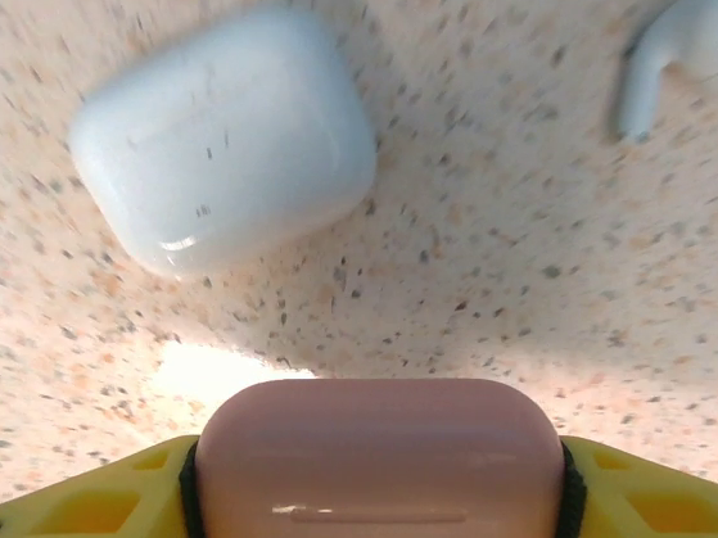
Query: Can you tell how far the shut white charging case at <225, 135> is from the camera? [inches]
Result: ~3.8 inches.
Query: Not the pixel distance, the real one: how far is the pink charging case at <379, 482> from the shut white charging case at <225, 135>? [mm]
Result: ~68 millimeters.
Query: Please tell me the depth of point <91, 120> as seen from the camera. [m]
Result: ~0.098 meters.
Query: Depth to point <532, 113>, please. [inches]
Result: ~4.4 inches.
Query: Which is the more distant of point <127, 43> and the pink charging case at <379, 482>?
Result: Point <127, 43>.
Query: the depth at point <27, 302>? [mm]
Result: ~130 millimeters.
